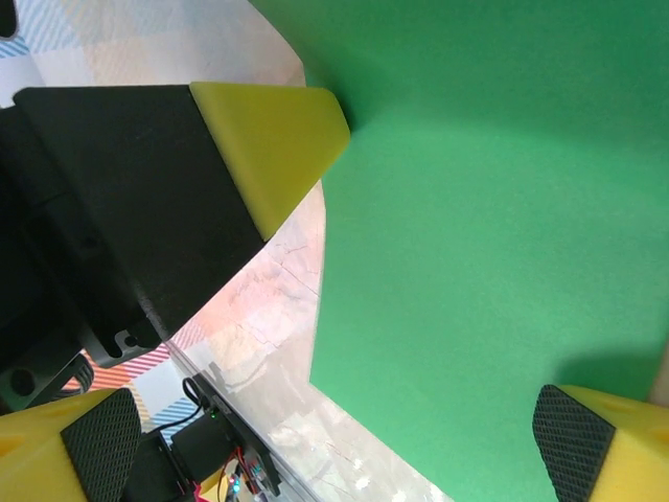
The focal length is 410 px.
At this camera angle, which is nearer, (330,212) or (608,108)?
(608,108)

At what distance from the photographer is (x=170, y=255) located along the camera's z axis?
0.090 m

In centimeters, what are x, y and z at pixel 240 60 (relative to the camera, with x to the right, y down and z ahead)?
(-3.1, -6.7, 14.1)

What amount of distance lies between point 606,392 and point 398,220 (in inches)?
2.43

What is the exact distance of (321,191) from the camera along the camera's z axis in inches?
5.42

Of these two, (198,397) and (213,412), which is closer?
(213,412)

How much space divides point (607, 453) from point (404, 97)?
81mm

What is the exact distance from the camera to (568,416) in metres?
0.081

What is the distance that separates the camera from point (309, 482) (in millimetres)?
326

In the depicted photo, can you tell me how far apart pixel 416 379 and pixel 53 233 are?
11.5 cm

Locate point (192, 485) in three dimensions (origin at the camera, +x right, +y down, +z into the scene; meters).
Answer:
(-0.145, 0.247, 0.432)

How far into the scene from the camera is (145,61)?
215 millimetres

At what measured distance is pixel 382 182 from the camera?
4.44 inches

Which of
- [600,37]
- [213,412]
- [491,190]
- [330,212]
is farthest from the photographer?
[213,412]

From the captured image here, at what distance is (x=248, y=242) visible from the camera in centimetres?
9.0

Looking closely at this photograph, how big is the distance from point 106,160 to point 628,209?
0.321 ft

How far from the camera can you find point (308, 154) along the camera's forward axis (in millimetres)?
98

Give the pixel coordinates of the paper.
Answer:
[471,210]
